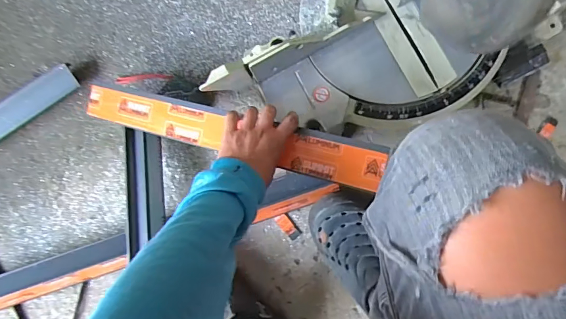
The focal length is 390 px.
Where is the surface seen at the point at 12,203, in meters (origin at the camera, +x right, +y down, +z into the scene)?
(-0.506, 0.082, 0.719)

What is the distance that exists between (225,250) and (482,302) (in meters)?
0.236

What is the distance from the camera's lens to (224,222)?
0.388 meters

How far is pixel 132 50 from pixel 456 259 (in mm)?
675

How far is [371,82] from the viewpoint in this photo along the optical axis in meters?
0.583

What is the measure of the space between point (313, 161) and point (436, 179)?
0.286 metres

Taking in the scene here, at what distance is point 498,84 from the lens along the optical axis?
618 millimetres

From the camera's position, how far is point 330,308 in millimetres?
652

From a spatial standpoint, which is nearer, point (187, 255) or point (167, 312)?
point (167, 312)

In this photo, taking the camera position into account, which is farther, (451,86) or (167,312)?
(451,86)

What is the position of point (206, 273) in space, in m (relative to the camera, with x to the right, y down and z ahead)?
(-0.067, 0.098, 0.335)

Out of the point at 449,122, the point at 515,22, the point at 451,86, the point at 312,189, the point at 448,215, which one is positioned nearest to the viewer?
the point at 448,215

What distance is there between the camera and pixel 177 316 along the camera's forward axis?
27.9 cm

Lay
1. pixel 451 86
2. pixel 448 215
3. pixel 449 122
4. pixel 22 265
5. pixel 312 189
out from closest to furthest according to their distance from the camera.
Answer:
1. pixel 448 215
2. pixel 449 122
3. pixel 451 86
4. pixel 312 189
5. pixel 22 265

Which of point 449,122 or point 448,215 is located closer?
point 448,215

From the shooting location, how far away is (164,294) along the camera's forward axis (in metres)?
0.276

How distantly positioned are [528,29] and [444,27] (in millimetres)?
113

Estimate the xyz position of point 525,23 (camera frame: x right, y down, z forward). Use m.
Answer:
(0.190, -0.106, 0.307)

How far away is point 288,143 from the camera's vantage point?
0.512 m

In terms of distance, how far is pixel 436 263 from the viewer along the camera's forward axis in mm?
224

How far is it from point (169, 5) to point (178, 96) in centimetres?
19.3

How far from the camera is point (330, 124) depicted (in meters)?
0.584

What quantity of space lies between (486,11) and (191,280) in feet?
1.092
